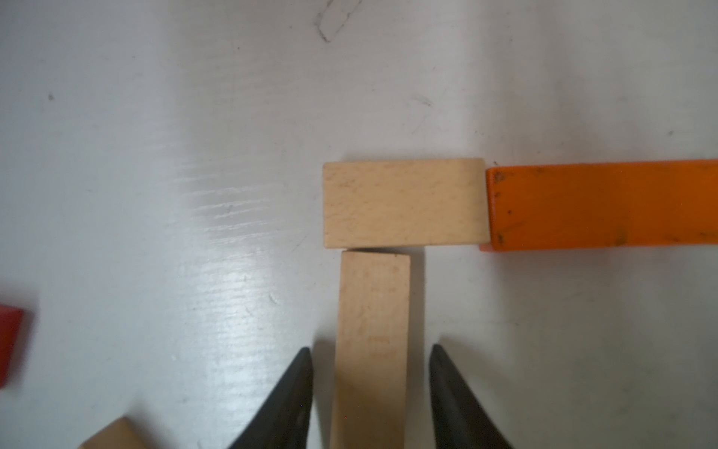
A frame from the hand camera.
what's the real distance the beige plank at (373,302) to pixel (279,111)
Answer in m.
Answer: Around 0.081m, point to point.
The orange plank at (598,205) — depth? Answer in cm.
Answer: The orange plank at (598,205) sits about 9.0cm away.
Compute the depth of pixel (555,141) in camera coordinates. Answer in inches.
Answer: It's 4.2in away.
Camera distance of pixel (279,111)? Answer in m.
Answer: Approximately 0.105m.
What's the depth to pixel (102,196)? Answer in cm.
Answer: It's about 10.1cm away.
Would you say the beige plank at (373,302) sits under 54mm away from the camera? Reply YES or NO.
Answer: NO.
